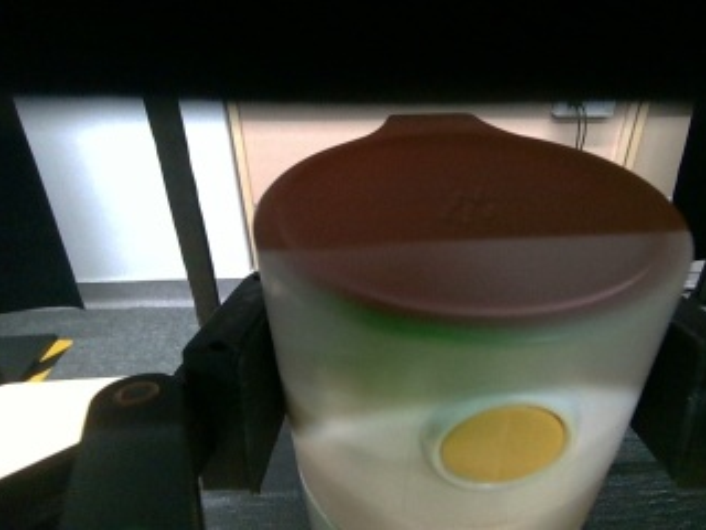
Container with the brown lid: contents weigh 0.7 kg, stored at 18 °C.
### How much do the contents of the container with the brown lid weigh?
The contents weigh 0.7 kg.

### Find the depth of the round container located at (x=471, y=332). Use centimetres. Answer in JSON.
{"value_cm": 5.5}

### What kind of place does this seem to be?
It is an indoor room with a dark grey floor and pale walls.

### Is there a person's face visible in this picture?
No, there isn't.

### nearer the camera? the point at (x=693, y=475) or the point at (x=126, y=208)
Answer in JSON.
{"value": "point at (x=693, y=475)"}

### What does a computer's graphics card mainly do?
It mainly produces the images that are shown on the screen.

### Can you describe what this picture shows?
A black gripper is around a pale, translucent container with a reddish-brown lid and a yellow oval on its side, in an indoor room.

